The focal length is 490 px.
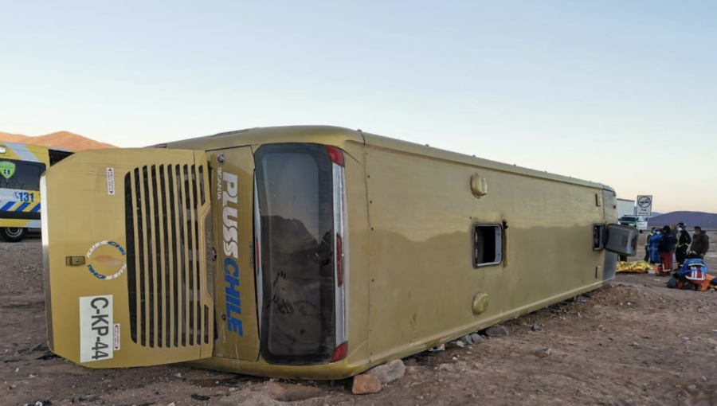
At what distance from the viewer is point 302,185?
145 inches

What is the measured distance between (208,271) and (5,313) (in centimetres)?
485

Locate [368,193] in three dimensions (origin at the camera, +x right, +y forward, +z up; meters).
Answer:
(0.08, 3.92, 0.08)

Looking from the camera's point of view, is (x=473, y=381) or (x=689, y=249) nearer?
(x=473, y=381)

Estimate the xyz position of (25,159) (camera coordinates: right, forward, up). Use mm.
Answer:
(-9705, 14195, 1267)

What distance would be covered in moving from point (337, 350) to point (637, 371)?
10.4 ft

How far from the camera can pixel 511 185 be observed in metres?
5.96

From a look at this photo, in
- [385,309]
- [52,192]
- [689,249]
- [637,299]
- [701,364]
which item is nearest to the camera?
[52,192]

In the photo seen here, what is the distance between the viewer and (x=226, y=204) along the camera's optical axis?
3.81 m

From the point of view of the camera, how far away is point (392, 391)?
13.1 feet

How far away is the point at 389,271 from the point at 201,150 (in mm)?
1858

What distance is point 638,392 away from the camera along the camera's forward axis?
430cm

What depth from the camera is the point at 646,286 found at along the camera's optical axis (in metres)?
11.4

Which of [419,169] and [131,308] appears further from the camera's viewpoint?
[419,169]

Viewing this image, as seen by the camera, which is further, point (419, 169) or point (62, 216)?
point (419, 169)

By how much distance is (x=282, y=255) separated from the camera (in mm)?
3680

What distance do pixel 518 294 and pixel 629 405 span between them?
2.15 m

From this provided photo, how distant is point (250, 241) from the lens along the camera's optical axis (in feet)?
12.2

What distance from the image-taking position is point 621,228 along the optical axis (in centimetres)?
873

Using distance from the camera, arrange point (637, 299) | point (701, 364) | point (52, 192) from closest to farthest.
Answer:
point (52, 192)
point (701, 364)
point (637, 299)

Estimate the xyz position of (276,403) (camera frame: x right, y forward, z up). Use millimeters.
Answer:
(-595, 3545, -1460)

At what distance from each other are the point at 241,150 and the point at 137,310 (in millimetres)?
1408

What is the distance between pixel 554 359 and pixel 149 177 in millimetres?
4390
